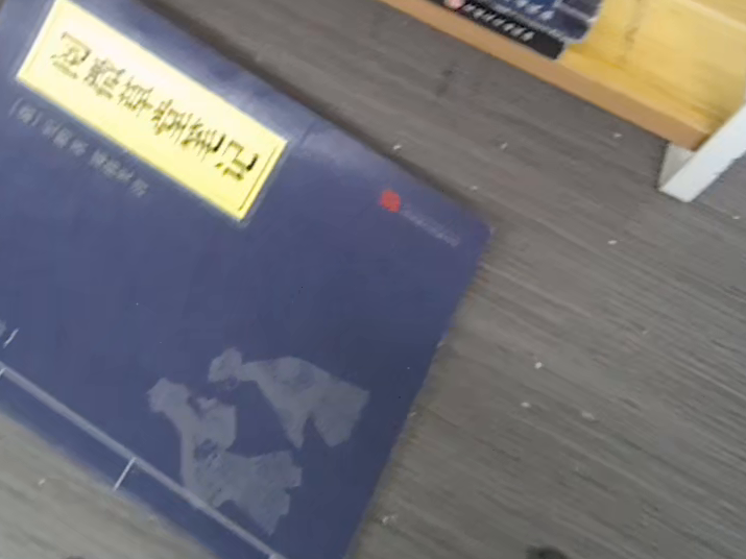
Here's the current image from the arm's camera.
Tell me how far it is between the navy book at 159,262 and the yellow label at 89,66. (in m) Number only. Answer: 0.076
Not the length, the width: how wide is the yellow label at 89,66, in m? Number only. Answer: 0.033
